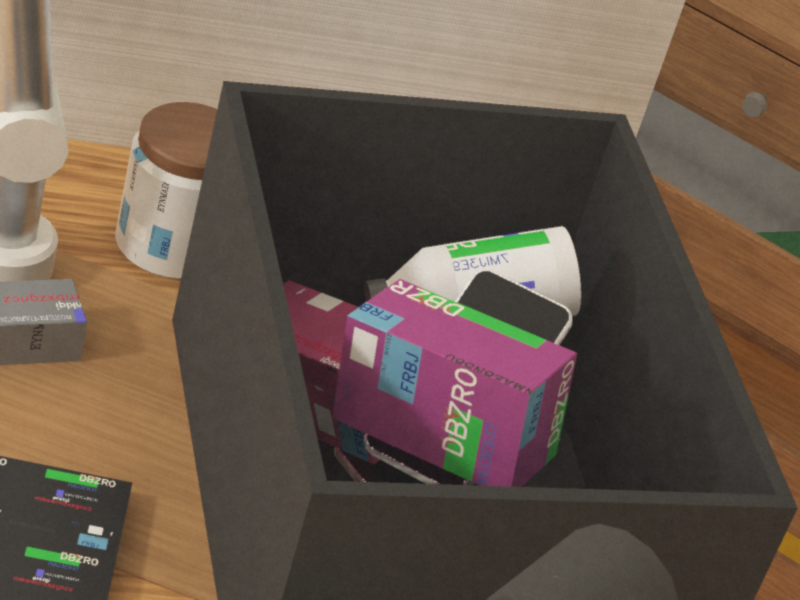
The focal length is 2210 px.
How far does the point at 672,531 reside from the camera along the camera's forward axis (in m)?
1.313

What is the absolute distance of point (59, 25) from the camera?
1900mm

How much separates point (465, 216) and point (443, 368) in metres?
0.305

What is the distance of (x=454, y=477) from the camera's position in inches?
56.04

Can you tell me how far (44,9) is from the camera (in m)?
1.511

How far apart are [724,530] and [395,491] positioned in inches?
8.30

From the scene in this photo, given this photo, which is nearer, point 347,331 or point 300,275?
point 347,331

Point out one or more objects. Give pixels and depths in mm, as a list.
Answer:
- box (453, 385): 1353 mm

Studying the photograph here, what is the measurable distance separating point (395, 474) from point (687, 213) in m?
0.896

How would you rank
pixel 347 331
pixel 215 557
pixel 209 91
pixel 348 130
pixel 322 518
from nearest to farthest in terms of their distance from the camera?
pixel 322 518
pixel 347 331
pixel 215 557
pixel 348 130
pixel 209 91

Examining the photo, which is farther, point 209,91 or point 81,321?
point 209,91

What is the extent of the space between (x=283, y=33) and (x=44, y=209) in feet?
1.001

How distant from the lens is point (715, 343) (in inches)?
56.18

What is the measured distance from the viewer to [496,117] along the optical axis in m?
1.582

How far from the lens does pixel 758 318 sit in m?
2.389

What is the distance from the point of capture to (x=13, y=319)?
1.565 m

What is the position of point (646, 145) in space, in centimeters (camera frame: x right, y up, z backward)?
(29.3, 18.4, -262.6)

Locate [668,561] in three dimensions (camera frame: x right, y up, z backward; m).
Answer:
(0.162, -0.158, -1.331)
